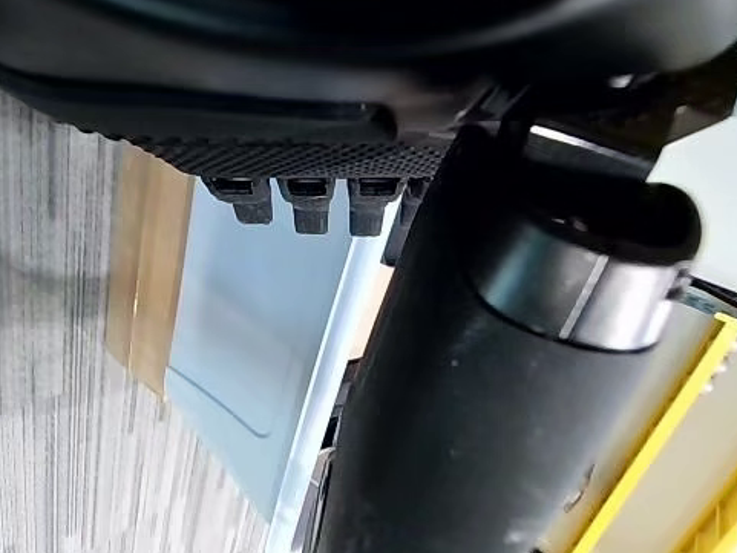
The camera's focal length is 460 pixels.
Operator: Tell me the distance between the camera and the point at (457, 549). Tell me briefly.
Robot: Somewhere near 7.4 cm.
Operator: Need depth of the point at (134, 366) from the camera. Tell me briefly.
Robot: Around 73.7 cm.
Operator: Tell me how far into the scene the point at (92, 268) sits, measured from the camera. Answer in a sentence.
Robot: It's about 68.2 cm away.
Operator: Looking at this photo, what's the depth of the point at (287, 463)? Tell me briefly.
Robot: Estimated at 48.8 cm.
